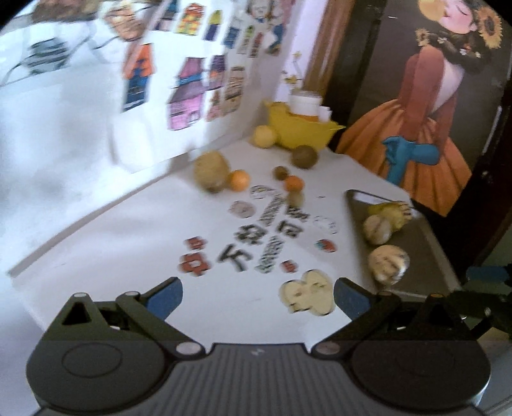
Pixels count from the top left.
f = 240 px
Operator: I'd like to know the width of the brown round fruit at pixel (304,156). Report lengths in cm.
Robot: 6.3 cm
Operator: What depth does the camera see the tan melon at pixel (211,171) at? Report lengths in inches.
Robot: 12.7 in
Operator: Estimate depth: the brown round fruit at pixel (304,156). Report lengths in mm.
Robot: 497 mm
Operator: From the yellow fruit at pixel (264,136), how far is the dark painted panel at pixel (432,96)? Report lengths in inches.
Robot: 27.8 in
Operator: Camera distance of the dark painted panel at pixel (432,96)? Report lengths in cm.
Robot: 62.0 cm
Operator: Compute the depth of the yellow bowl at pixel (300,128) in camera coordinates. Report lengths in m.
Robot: 0.521 m
